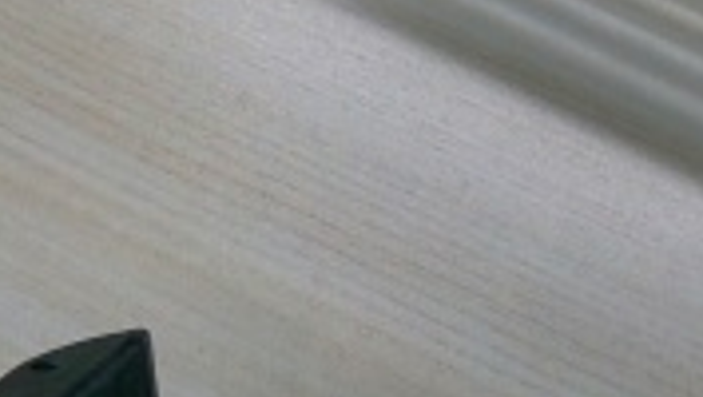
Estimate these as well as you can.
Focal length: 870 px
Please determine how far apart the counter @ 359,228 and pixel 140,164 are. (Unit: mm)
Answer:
38
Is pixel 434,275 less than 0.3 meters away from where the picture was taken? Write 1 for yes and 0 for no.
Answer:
1
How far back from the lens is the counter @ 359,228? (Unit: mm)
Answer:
143
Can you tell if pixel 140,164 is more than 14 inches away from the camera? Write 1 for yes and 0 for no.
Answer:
0
